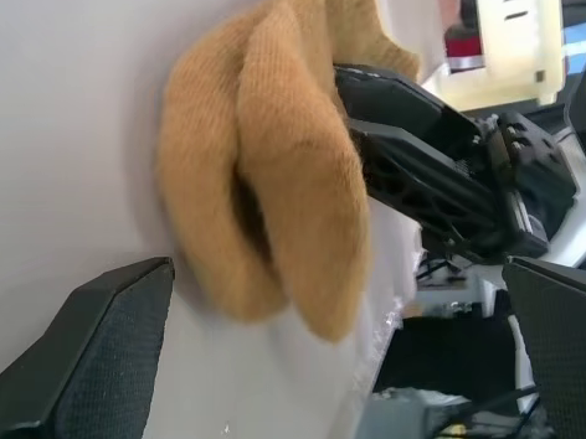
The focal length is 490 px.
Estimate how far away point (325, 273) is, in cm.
10.9
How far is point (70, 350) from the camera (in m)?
0.065
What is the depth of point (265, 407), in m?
0.139
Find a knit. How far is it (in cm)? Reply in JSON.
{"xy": [261, 185], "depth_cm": 10.5}
